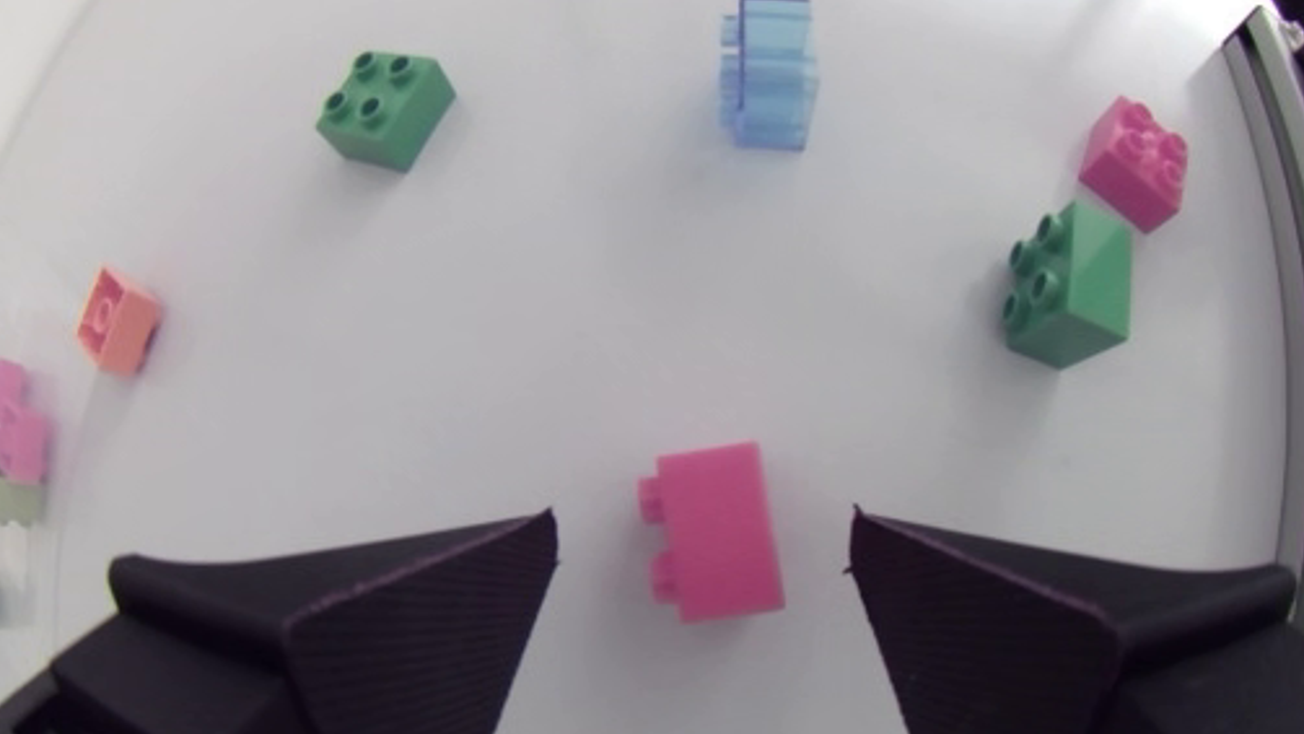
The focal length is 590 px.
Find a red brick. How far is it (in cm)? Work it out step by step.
Position in the image: (714, 527)
Edge pixels: (694, 452), (722, 619)
Span in pixels = √((722 − 694)² + (619 − 452)²) = 169 px
True span ≈ 3.1 cm
Depth = focal length × true span ÷ span in pixels = 590 × 3.1 ÷ 169 = 10.8 cm
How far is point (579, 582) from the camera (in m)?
0.130
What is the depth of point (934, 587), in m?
0.075
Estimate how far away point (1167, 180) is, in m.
0.128
